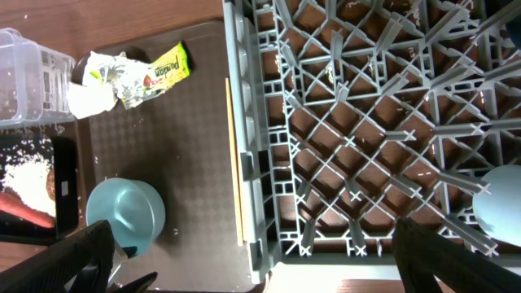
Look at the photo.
**Question:** How much does the wrist need to advance for the fingertips to be even with the light-blue cup?
**Answer:** Looks like 26.8 centimetres.

**Question:** gripper has to go left to reach the light-blue cup? (Y/N)
**Answer:** Y

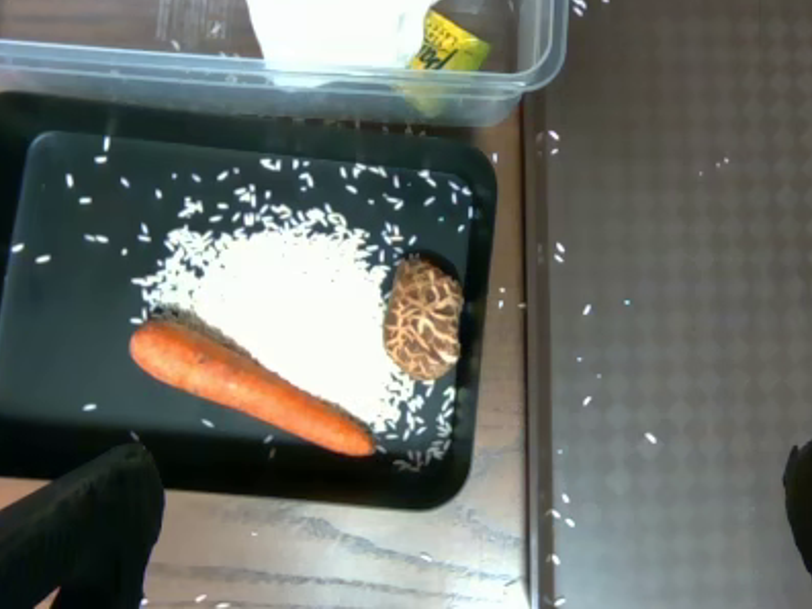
**Question:** How much does the wrist need to advance for the fingertips to be even with the white tissue?
**Answer:** Looks like 28.7 centimetres.

**Question:** gripper has to go left to reach the white tissue? (Y/N)
**Answer:** Y

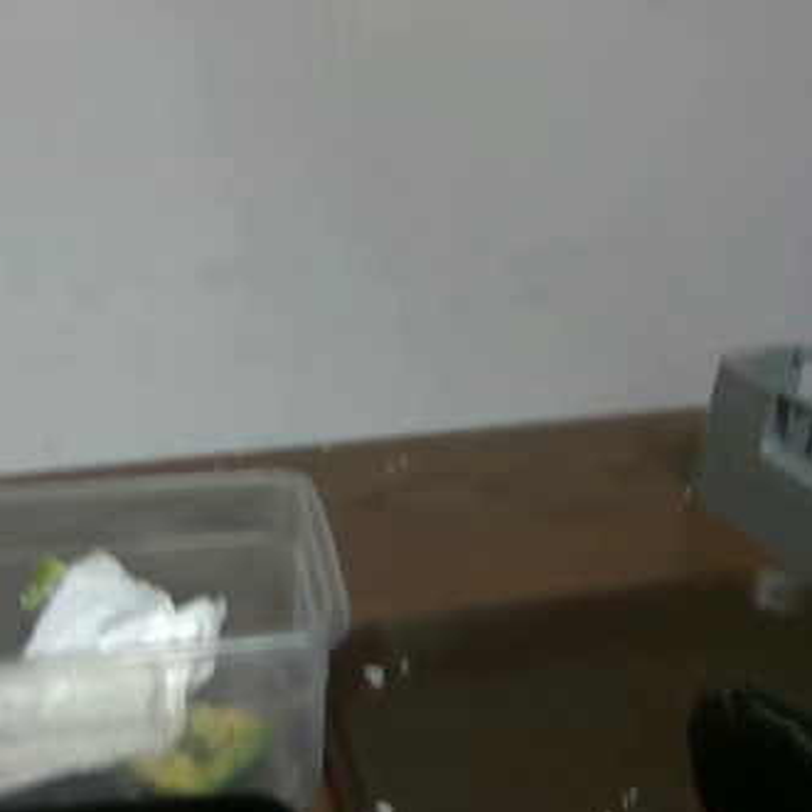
**Question:** How much does the wrist need to advance for the fingertips to be even with the white tissue?
**Answer:** Looks like 13.8 centimetres.

**Question:** gripper has to go left to reach the white tissue? (Y/N)
**Answer:** Y

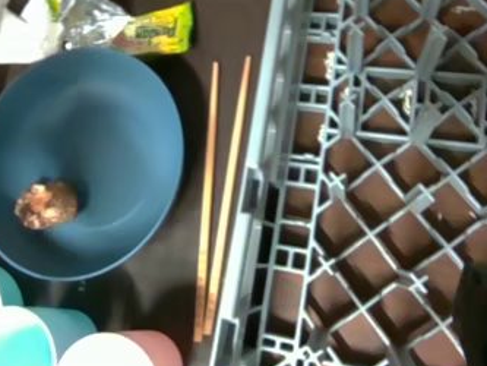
**Question:** How much does the wrist need to advance for the fingertips to be even with the chopstick at [212, 100]?
**Answer:** Looks like 33.2 centimetres.

**Question:** gripper has to go left to reach the pink cup at [138, 353]? (Y/N)
**Answer:** Y

